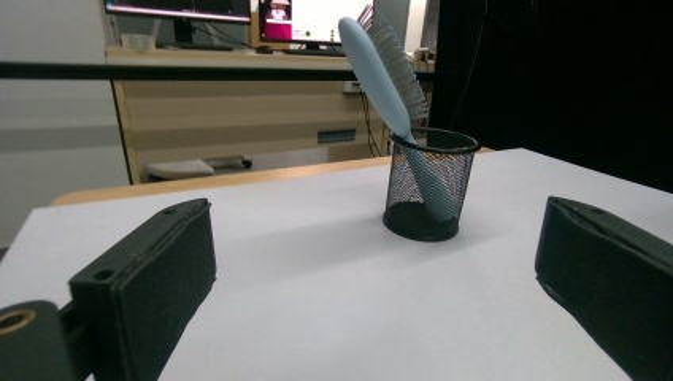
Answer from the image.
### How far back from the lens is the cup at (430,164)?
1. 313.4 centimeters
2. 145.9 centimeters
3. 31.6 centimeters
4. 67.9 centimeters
3

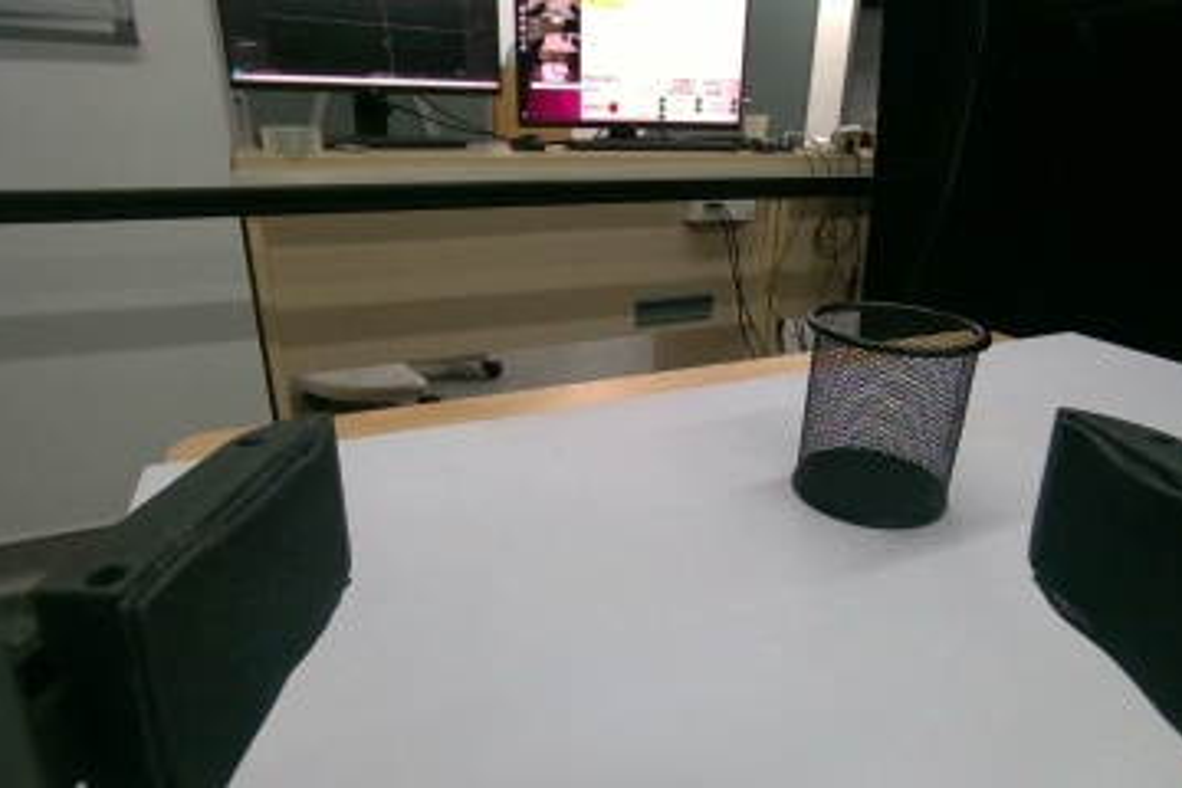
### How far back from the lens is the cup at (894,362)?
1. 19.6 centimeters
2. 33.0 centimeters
2

